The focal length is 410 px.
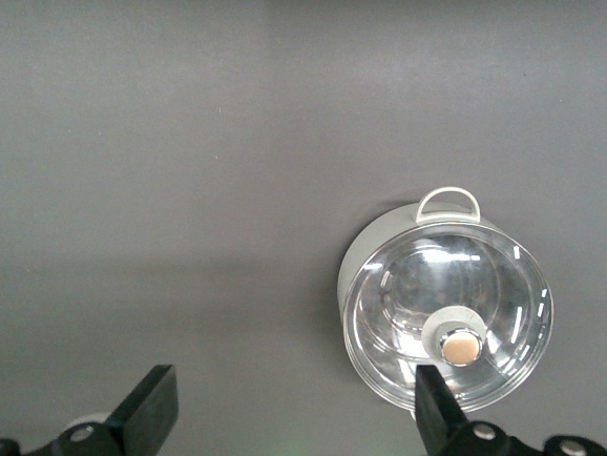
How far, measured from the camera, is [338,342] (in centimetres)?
61.6

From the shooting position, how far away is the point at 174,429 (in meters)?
0.666

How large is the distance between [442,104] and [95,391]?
0.687 metres

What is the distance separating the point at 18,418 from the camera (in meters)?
0.678

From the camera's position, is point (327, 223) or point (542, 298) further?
point (327, 223)

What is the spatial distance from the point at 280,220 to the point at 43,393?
0.491 meters

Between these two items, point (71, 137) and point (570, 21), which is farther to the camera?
point (71, 137)

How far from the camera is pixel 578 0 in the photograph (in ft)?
1.631

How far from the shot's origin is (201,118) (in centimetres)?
55.7

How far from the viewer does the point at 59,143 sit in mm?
576

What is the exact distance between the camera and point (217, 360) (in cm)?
63.5

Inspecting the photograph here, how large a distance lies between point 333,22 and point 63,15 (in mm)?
352

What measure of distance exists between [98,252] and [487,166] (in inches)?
22.52

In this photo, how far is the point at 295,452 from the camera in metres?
0.664

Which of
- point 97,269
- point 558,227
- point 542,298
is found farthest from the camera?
point 97,269

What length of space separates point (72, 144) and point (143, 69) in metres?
0.147

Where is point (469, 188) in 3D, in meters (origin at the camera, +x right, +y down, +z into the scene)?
(0.230, -0.054, 0.555)

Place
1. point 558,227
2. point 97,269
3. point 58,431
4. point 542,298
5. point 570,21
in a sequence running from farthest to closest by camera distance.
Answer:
point 58,431
point 97,269
point 558,227
point 570,21
point 542,298

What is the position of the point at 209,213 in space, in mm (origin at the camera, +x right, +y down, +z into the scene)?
(-134, -20, 585)

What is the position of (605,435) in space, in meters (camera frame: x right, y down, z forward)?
(0.483, 0.331, 0.624)

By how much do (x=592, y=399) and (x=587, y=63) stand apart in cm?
49.8

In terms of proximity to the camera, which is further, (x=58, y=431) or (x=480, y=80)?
(x=58, y=431)

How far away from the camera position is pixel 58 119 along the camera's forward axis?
22.40 inches
